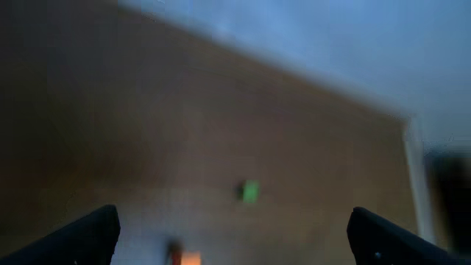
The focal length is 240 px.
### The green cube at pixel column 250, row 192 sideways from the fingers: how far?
Right by 2.0 centimeters.

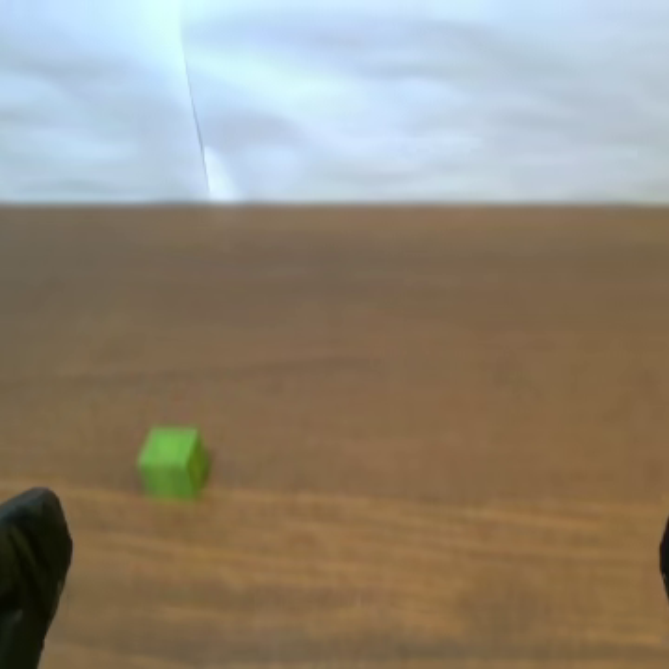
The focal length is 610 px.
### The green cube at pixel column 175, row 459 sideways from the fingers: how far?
Left by 10.2 centimeters.

